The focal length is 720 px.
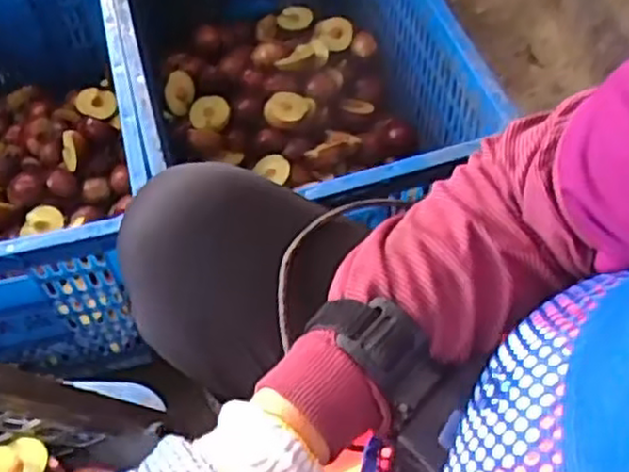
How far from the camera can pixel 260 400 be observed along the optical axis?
0.334m

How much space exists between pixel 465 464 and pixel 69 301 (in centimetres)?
59.7

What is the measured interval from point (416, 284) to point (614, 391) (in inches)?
4.87

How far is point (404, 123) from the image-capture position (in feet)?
3.429

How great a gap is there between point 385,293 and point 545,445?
0.361 feet

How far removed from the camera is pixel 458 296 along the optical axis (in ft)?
1.198

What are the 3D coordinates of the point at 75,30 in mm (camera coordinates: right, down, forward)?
(-386, -331, 1119)

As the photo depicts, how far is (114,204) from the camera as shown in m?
1.011

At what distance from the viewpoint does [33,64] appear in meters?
1.165

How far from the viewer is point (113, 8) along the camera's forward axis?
87.3 cm

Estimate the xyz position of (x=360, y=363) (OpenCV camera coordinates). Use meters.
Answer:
(0.020, 0.059, 0.341)

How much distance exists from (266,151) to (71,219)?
288 mm

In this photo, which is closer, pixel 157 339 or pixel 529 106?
pixel 157 339

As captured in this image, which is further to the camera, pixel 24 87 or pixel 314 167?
pixel 24 87

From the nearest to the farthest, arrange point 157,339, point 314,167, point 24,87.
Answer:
point 157,339, point 314,167, point 24,87

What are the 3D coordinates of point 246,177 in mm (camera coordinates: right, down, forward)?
(-51, -43, 517)

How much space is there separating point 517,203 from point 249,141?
652 mm

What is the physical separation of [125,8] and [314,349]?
68.3 cm

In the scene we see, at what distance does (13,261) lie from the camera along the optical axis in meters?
0.699

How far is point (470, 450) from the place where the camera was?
30.4 centimetres

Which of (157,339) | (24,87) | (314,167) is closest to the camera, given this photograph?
(157,339)

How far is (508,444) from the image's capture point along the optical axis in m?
0.285
